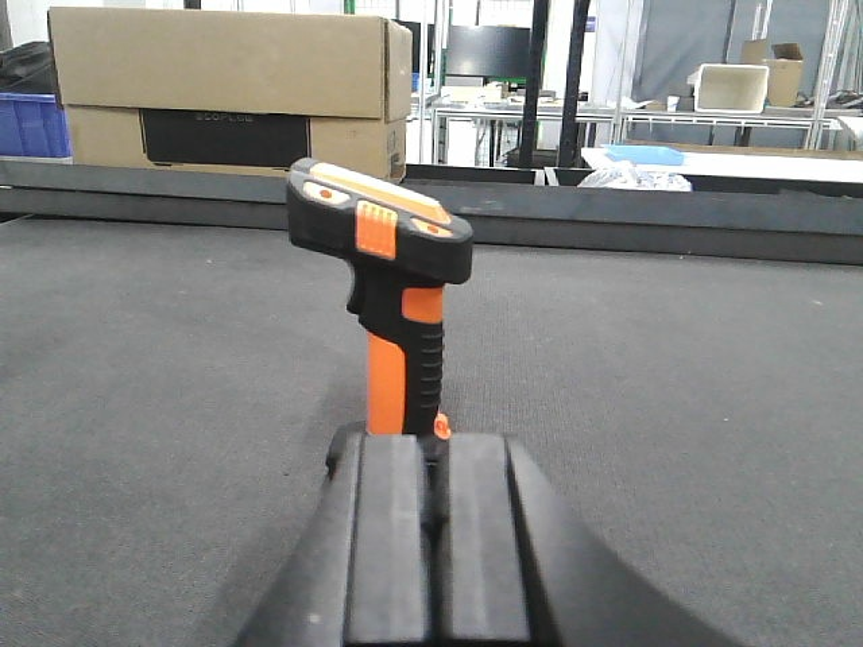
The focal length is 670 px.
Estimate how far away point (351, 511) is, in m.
0.09
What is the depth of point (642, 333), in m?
0.64
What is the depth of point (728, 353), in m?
0.59
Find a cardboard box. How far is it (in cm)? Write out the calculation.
Position in the image: (196, 90)
Endpoints: (60, 87), (409, 98)
Apparent span = √((409 - 60)² + (98 - 87)²) = 349 px
True span ≈ 50.0 cm
Distance from the camera = focal length · true span / apparent span = 670 · 50.0 / 349 = 96.0 cm
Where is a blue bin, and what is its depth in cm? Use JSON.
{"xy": [34, 131], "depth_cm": 165.9}
